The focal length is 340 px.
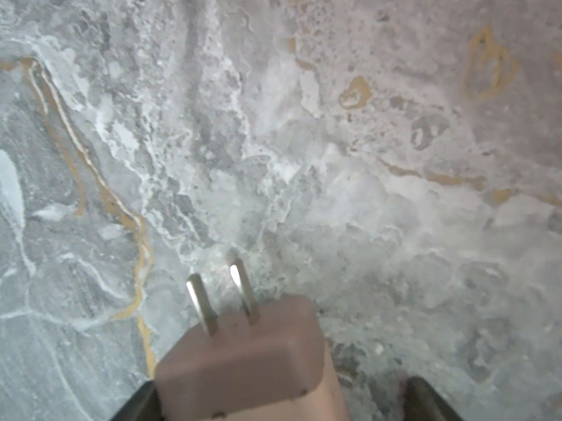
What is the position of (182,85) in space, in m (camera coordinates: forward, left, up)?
(0.101, 0.029, 0.034)

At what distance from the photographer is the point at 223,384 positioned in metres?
0.075

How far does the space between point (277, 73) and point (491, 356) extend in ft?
0.306

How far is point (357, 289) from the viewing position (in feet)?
0.311

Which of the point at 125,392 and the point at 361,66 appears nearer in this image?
the point at 361,66

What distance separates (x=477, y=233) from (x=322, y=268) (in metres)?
0.042

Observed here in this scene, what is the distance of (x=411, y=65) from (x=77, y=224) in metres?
0.111

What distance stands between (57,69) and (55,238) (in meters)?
0.051

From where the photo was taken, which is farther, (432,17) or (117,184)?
(117,184)

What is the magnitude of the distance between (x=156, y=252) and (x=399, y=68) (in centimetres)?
8.7

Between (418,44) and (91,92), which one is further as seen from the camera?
(91,92)

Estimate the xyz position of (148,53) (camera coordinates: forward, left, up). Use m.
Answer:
(0.102, 0.039, 0.044)

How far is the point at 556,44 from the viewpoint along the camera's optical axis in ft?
0.263

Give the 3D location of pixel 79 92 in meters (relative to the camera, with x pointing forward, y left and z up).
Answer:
(0.108, 0.063, 0.034)

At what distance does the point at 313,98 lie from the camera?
0.093 meters

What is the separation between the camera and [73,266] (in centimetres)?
11.3

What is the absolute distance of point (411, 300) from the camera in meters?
0.092

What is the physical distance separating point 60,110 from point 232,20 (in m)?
0.061

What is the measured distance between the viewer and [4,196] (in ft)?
0.382

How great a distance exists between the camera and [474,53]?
0.276 feet

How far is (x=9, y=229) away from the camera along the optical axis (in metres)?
0.117
